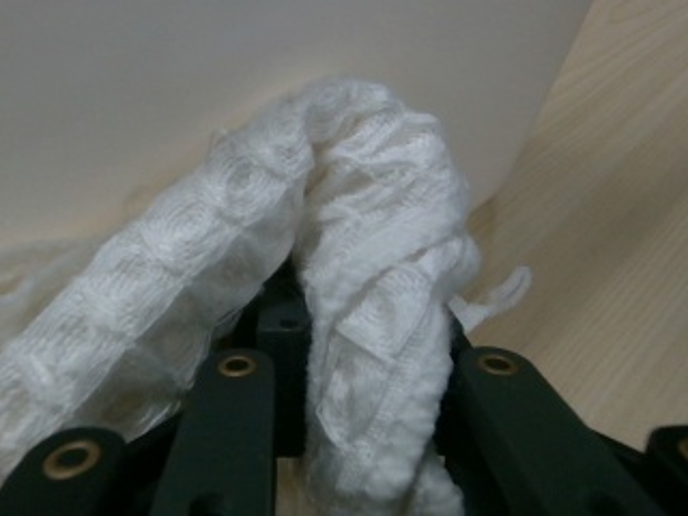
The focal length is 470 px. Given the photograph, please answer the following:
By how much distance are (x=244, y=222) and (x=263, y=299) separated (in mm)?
15

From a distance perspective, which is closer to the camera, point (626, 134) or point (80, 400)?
point (80, 400)

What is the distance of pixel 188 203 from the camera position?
0.078 m

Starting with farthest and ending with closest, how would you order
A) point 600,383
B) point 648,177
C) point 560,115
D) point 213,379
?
point 560,115
point 648,177
point 600,383
point 213,379

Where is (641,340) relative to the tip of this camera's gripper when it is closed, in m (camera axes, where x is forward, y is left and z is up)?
(0.060, -0.105, -0.022)

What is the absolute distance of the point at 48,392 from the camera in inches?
2.72

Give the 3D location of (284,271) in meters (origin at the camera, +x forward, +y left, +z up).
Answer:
(0.091, 0.012, -0.003)

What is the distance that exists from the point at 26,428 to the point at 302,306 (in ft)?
0.158

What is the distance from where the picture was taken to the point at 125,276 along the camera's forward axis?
74mm

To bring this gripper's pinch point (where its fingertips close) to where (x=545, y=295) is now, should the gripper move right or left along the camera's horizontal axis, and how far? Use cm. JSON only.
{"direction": "right", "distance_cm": 7.7}

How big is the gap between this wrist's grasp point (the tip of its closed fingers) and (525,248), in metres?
0.113

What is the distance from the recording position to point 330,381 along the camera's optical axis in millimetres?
74

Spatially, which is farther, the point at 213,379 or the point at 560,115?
the point at 560,115

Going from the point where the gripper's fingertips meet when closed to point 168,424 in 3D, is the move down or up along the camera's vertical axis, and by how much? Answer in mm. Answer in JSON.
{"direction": "down", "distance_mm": 18}

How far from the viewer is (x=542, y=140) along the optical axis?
0.238 meters

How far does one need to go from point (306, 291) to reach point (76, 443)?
0.042 m

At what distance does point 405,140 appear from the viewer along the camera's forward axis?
0.280ft

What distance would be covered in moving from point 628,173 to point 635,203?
19 millimetres

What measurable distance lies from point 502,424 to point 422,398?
0.040 feet

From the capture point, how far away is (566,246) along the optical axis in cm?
19.9

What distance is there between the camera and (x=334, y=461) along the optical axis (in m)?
0.070

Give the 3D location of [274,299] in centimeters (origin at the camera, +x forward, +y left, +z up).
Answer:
(8.4, 1.3, -0.8)

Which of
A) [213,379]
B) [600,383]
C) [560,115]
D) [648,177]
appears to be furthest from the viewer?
[560,115]

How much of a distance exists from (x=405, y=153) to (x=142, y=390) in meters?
0.061

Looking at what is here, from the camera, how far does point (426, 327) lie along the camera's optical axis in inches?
2.91

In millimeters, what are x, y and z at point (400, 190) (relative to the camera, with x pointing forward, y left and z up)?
(83, -10, 12)
